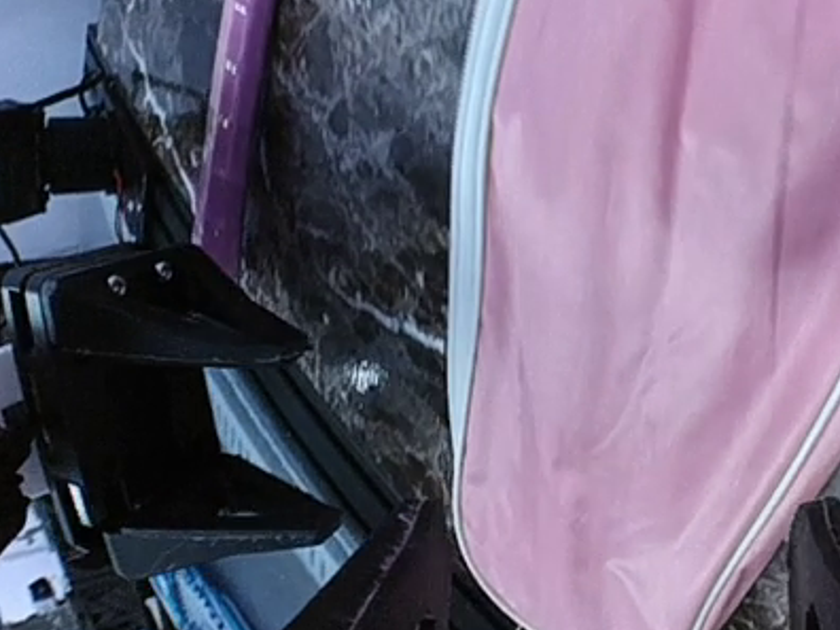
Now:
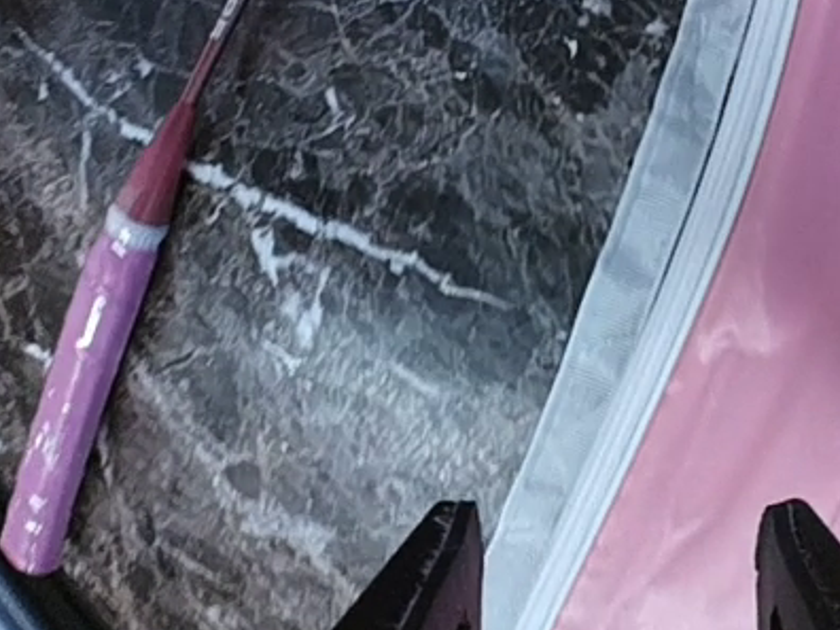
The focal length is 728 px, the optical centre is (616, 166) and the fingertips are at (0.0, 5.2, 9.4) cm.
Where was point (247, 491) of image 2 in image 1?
[341, 130]
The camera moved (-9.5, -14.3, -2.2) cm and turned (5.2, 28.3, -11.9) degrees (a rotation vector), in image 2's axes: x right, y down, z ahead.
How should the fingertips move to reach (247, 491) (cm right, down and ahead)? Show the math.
In image 1: (341, 130)
Lens distortion: too large to triangulate
Depth by eye ≈ 21.6 cm
Right of the camera ≈ -13.0 cm
Down from the camera ≈ 11.4 cm
Offset = (right, down, depth) − fingertips = (-13.0, 11.4, 21.6) − (0.0, 5.2, 9.4) = (-13.0, 6.2, 12.2) cm
Between the fingers? no
